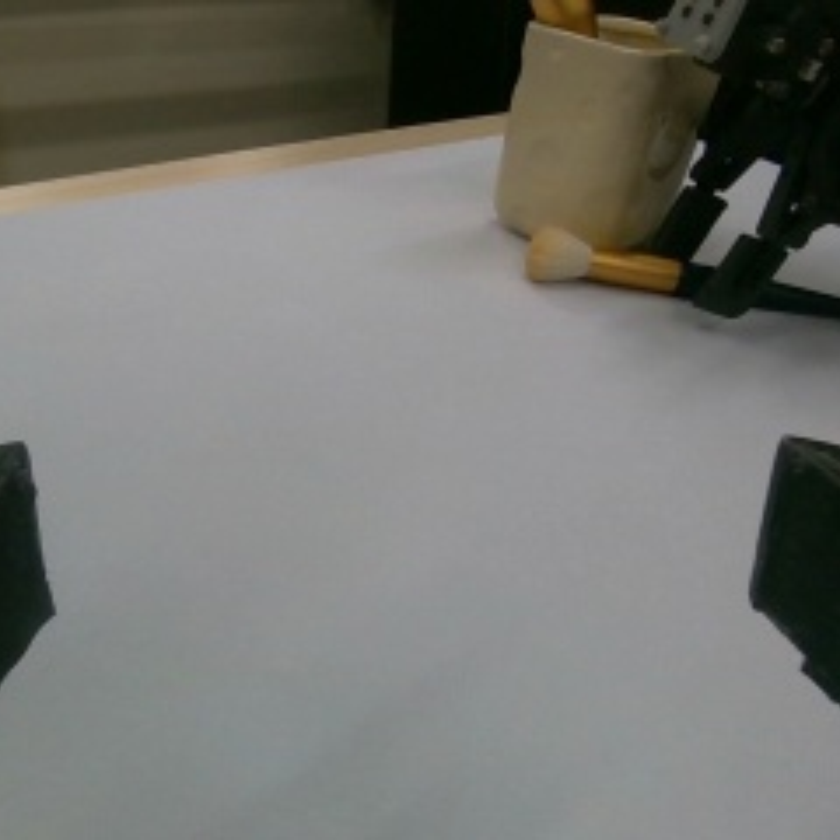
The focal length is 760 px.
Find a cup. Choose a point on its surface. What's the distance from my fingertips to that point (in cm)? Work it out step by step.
Where the fingertips would meet: pixel (387, 471), depth: about 11.4 cm
Cup: pixel (596, 134), depth: about 37.5 cm
Forward = object depth - fingertip depth = 37.5 - 11.4 = 26.1 cm
Right of the fingertips: about 12.6 cm
Down from the fingertips: about -14.9 cm
Distance = sqrt(forward^2 + right^2 + down^2) = sqrt(26.1^2 + 12.6^2 + (-14.9)^2) = 32.6 cm
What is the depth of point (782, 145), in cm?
34.0
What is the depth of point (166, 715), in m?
0.186
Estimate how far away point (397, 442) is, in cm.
27.9
